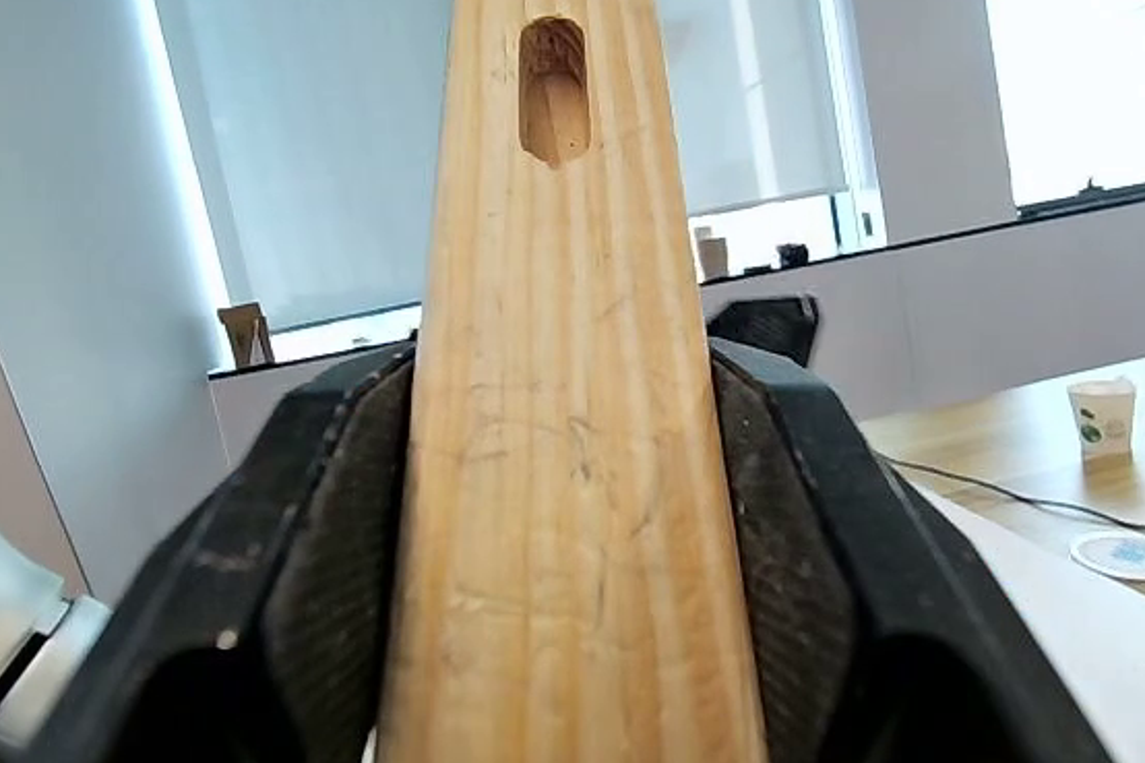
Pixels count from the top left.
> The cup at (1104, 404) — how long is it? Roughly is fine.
91 millimeters.
